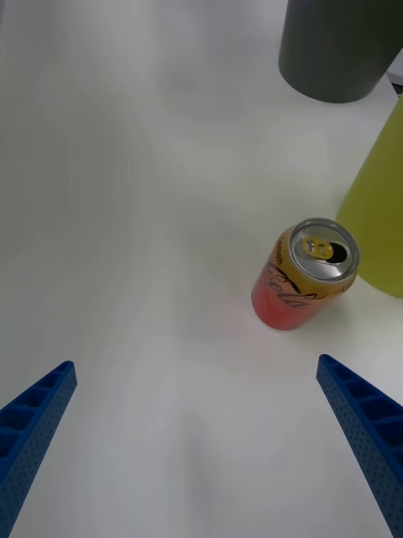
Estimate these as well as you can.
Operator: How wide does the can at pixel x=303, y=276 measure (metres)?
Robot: 0.065 metres
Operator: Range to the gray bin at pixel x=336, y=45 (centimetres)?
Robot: 42.6 centimetres
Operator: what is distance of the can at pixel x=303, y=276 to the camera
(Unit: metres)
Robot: 0.245 metres
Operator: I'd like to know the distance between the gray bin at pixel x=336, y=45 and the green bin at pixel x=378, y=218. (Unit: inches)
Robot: 10.8 inches
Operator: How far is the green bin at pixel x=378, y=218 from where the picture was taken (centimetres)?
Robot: 30.7 centimetres
